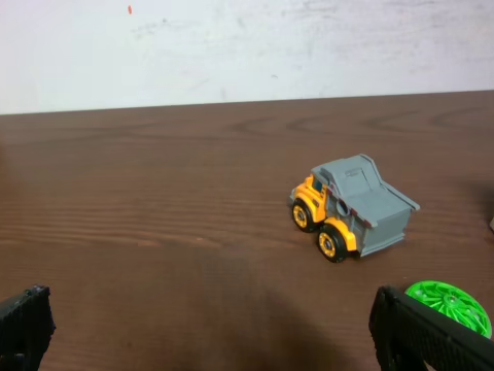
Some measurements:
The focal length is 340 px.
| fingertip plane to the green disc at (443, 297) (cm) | 10 |
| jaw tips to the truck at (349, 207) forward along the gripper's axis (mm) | 162 |
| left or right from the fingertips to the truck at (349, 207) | right |
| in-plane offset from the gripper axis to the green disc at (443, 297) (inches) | 7 right, 4 down |
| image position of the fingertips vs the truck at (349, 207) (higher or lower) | lower |
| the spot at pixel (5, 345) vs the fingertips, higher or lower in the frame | lower |
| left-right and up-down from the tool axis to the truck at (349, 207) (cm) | 12 right, 6 down |
